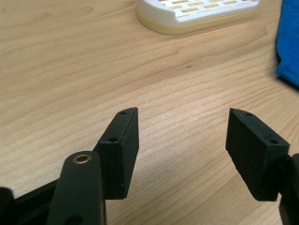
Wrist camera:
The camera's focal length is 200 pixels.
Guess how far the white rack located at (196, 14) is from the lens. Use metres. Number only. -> 0.205
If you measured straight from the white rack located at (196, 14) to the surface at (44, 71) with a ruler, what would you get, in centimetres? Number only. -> 15.4
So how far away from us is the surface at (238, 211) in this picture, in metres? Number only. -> 0.120
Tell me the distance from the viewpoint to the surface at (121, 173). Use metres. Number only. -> 0.073
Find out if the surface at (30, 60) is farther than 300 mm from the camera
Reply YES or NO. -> NO
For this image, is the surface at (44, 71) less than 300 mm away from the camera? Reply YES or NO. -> YES
